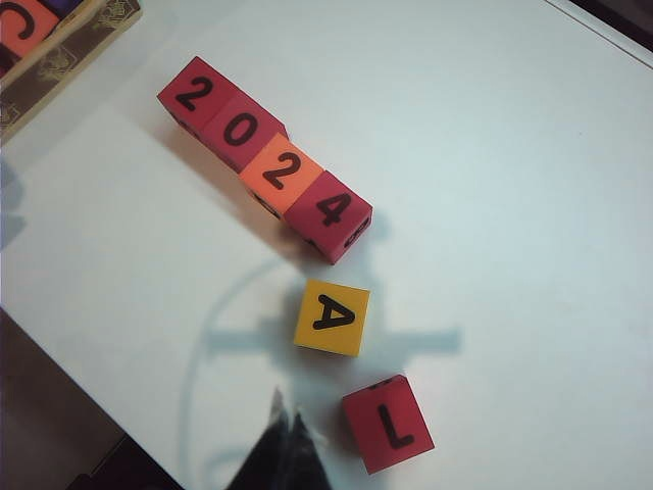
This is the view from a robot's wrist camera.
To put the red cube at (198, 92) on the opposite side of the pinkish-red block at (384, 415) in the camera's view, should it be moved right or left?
right
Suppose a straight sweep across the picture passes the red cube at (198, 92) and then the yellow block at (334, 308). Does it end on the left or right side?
right
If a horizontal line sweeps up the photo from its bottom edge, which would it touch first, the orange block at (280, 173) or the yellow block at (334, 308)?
the yellow block
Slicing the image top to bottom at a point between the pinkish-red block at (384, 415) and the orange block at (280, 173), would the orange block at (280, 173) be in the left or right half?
left
